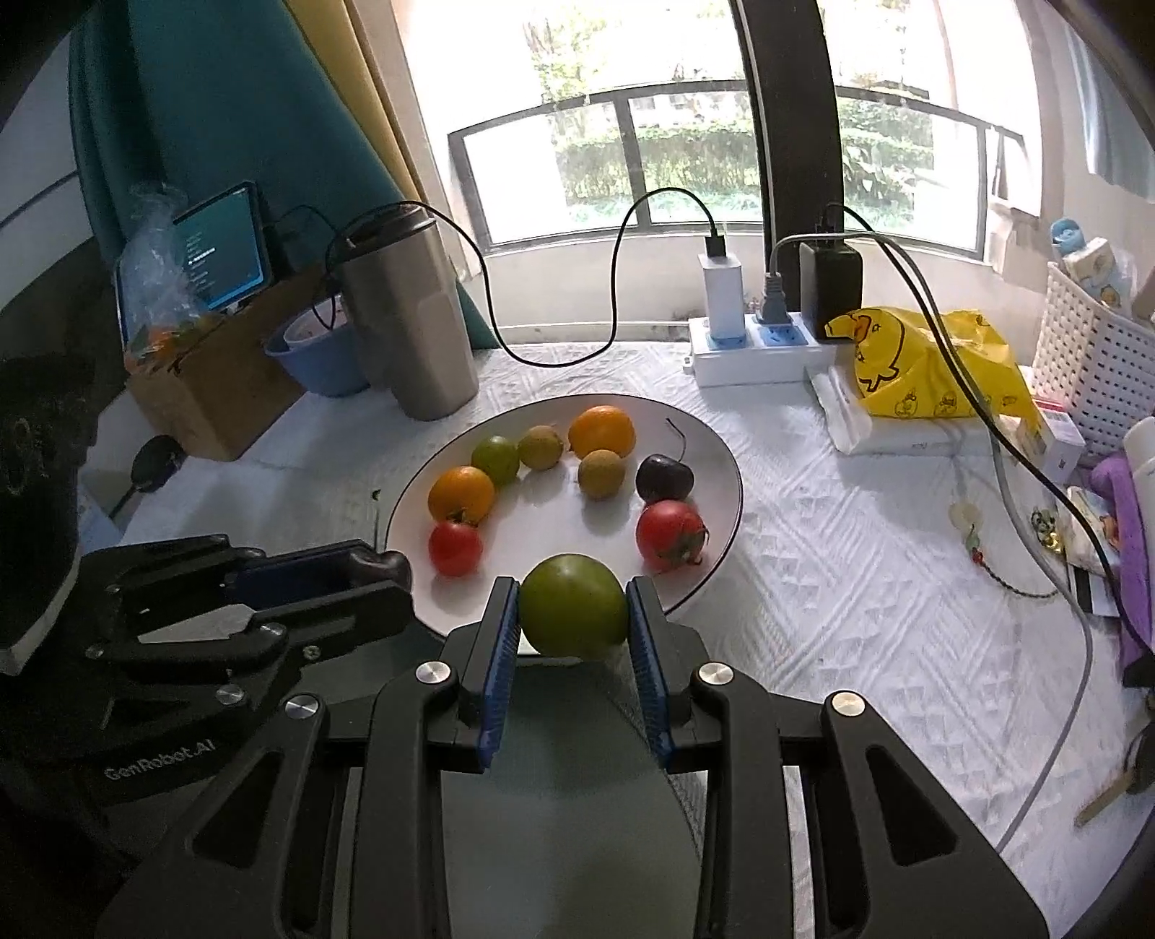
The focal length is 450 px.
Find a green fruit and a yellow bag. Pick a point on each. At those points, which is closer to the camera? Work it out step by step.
Green fruit: at (571, 601), depth ≈ 10.7 cm
Yellow bag: at (900, 370), depth ≈ 19.3 cm
Depths: 10.7 < 19.3
Closer to the camera: green fruit
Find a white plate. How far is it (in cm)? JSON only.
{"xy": [543, 516], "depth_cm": 23.7}
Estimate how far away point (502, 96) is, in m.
1.365
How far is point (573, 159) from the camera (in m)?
1.513
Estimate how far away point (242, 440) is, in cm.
38.6
